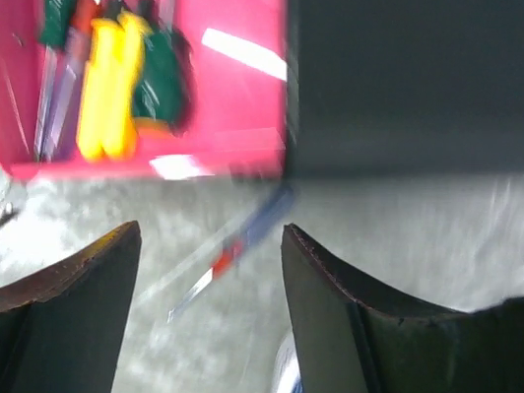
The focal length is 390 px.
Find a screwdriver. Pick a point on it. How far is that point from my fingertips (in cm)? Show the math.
Where the fingertips would meet: pixel (208, 232), depth: about 14.9 cm
Screwdriver: pixel (255, 229), depth: about 36.0 cm
Ahead = object depth - fingertip depth = 36.0 - 14.9 = 21.1 cm
Right of the fingertips: about 3.6 cm
Down from the fingertips: about 2.4 cm
Distance = sqrt(ahead^2 + right^2 + down^2) = sqrt(21.1^2 + 3.6^2 + 2.4^2) = 21.5 cm
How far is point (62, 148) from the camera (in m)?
0.25
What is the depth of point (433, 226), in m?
0.39
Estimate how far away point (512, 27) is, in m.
0.19
